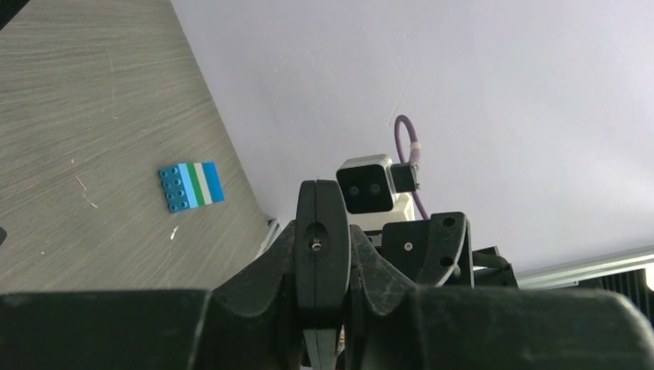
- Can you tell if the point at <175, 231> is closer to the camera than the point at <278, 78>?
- Yes.
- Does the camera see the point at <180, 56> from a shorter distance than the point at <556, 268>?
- Yes.
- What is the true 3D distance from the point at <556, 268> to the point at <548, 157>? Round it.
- 10 inches.
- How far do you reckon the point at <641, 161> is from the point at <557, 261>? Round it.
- 10 inches.
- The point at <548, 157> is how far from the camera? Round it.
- 29 inches.
